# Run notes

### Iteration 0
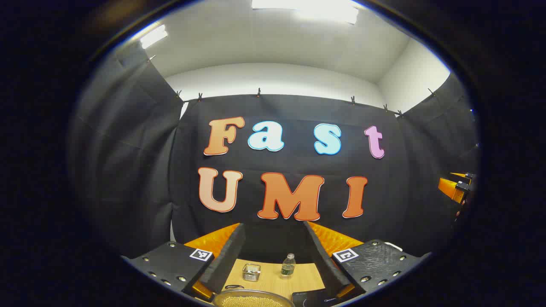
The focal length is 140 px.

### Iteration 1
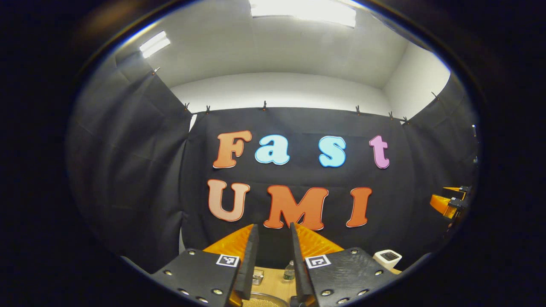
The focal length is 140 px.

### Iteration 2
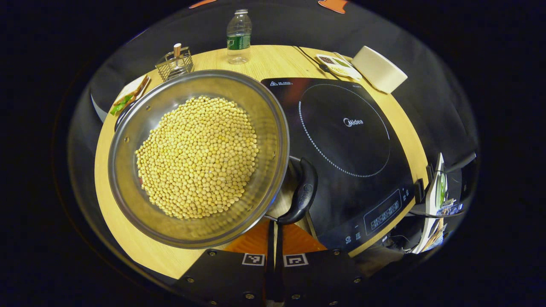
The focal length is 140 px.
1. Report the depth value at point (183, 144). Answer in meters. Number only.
0.153
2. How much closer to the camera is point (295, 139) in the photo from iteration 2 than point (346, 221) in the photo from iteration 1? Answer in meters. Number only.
0.371
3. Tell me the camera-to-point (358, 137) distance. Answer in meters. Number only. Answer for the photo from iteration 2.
0.159
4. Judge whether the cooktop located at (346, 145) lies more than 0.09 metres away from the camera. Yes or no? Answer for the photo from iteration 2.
Yes.
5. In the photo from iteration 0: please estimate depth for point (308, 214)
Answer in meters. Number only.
0.573
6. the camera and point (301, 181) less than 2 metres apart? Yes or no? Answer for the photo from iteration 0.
Yes.
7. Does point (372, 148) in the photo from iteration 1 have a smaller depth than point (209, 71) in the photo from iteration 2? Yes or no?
No.
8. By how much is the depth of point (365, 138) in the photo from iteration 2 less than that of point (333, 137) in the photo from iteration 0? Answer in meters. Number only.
0.514
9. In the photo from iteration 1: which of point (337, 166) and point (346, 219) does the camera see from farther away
point (337, 166)
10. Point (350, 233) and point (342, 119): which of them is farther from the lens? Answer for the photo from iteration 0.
point (342, 119)
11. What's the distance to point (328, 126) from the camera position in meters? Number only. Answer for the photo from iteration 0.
0.705
